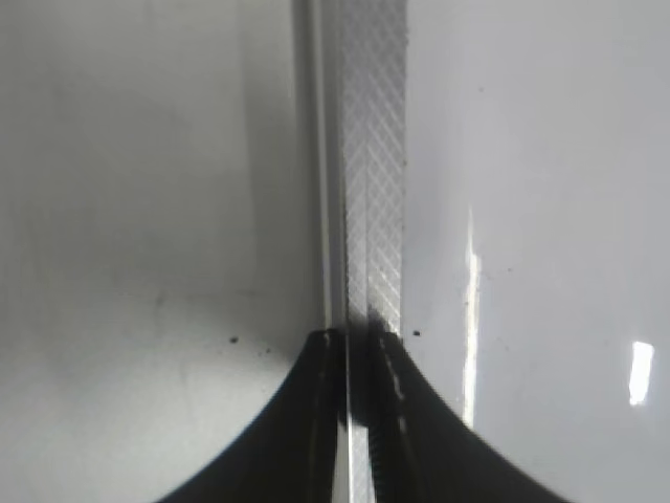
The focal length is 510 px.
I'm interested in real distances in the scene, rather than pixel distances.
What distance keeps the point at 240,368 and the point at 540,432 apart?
95mm

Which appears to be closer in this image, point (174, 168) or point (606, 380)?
point (174, 168)

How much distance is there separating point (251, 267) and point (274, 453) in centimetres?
4.6

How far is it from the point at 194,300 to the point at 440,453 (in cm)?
6.0

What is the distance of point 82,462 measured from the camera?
11.2 cm

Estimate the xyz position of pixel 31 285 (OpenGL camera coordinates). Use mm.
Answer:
(-58, -10, -100)

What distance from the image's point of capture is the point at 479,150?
0.397ft

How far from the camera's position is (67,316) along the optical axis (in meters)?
0.103

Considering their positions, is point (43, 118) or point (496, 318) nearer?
point (43, 118)

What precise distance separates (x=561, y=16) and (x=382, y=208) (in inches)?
2.33

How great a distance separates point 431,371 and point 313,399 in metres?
0.057

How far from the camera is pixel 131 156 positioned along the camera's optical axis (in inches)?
3.85

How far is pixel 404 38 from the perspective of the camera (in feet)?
0.332

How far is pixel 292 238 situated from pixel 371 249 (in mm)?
17

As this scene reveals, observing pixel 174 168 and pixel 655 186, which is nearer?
pixel 174 168

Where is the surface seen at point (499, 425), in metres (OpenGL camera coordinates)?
(0.048, -0.055, -0.150)

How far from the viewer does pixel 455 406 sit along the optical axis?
0.469 feet

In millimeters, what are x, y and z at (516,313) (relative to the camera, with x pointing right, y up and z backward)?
(48, -21, -138)

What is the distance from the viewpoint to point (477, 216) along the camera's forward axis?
126 millimetres

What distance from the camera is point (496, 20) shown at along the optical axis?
0.111 m

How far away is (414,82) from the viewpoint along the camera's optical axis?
111 mm
